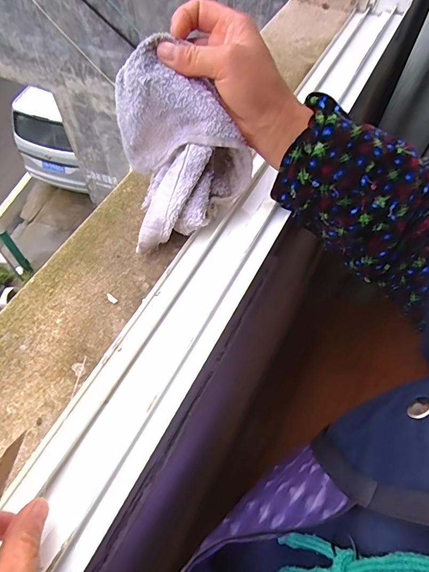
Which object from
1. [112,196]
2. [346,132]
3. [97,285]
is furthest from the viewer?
[112,196]

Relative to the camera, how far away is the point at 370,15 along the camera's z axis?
55.4cm

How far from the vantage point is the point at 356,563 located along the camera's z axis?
187 millimetres

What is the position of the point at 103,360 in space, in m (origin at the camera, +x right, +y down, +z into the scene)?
(-0.083, 0.056, 0.290)

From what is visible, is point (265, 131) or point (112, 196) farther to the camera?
point (112, 196)

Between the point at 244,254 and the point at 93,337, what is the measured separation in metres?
0.139

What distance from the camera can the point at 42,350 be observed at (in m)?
0.303

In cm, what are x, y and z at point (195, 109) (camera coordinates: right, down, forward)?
(-1.4, -13.5, 29.8)

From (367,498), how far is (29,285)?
292mm

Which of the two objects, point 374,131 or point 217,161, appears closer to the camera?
point 374,131

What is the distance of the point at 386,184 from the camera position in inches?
11.67

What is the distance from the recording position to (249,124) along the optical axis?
0.303 meters

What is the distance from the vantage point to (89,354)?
0.304 metres

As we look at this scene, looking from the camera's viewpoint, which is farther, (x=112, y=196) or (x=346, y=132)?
(x=112, y=196)

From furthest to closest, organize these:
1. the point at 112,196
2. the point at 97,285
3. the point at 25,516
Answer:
the point at 112,196, the point at 97,285, the point at 25,516

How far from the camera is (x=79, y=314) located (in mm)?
320

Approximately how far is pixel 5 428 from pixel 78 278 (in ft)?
0.419

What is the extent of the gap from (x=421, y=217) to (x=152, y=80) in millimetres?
233

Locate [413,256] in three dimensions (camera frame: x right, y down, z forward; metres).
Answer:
(0.167, -0.025, 0.327)

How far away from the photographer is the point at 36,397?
0.936 ft

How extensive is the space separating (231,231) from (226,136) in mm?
85

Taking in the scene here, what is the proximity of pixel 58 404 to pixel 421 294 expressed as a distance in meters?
0.295

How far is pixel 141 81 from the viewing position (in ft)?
0.955
